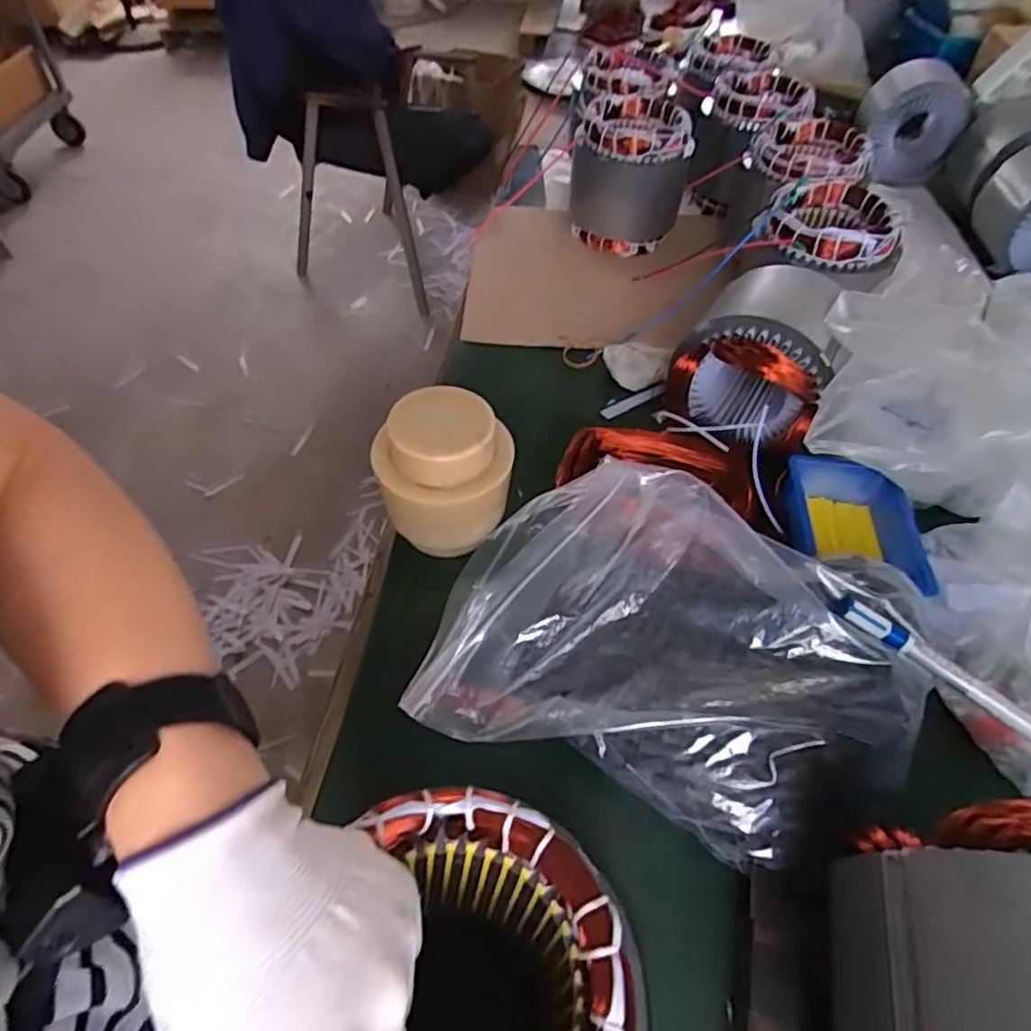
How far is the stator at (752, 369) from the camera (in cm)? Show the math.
Edge pixels: (808, 269), (727, 444)
Actual size ≈ 18.6 cm
Size in the image = sqrt((808 - 727)^2 + (444 - 269)^2) = 193 px
Focal length ≈ 650 px
Depth = focal length * actual size / size in the image = 650 * 18.6 / 193 = 62.6 cm
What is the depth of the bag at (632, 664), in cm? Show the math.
Edge pixels: (464, 567), (909, 768)
Actual size ≈ 32.9 cm
Size in the image = sqrt((909 - 464)^2 + (768 - 567)^2) = 488 px
Depth = focal length * actual size / size in the image = 650 * 32.9 / 488 = 43.8 cm
